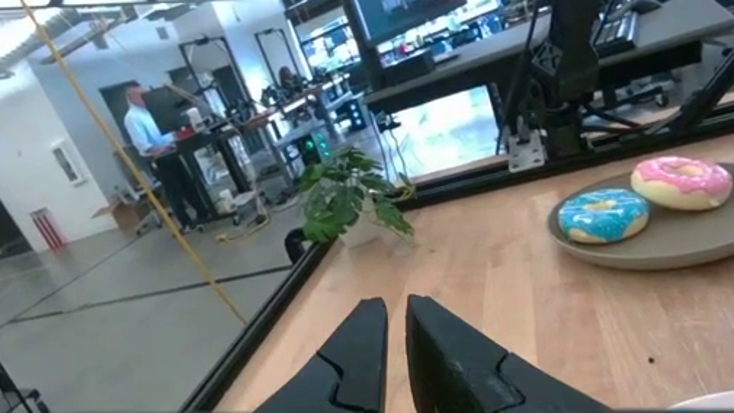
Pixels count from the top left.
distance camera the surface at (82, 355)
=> I'd say 254.1 cm.
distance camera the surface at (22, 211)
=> I'd say 479.7 cm.
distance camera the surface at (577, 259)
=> I'd say 45.8 cm.
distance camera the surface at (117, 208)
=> I'd say 483.6 cm.
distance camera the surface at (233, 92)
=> I'd say 465.3 cm.
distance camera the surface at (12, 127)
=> I'd say 461.4 cm.
